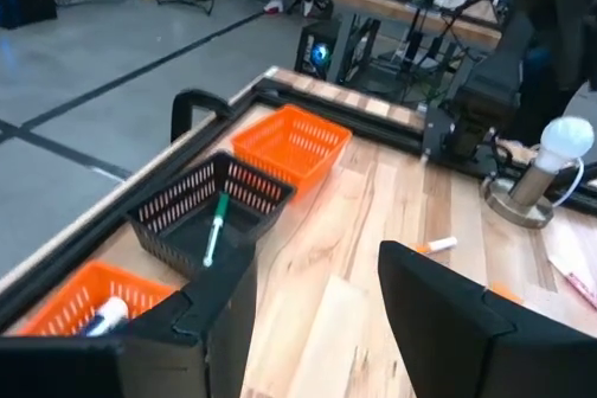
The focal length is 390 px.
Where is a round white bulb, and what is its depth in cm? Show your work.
Position in the image: (566, 141)
Edges: (559, 169), (573, 117)
Size in the image = √((573 − 559)² + (169 − 117)²) = 54 px
Physical size ≈ 7.1 cm
Depth = focal length × physical size ÷ size in the image = 390 × 7.1 ÷ 54 = 51.3 cm
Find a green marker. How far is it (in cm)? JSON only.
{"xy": [219, 214], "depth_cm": 44.3}
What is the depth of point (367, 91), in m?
2.405
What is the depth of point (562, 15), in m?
0.245
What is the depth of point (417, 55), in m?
2.893
